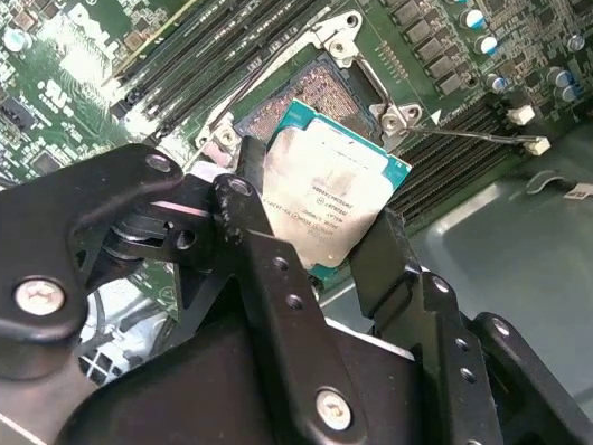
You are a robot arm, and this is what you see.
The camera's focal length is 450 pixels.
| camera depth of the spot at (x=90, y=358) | 29.2 cm |
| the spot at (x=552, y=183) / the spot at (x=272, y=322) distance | 20.8 cm |
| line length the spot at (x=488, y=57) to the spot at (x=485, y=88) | 1.5 cm |
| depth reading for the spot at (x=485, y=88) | 22.8 cm |
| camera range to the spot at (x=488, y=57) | 22.1 cm |
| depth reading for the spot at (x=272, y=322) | 7.3 cm |
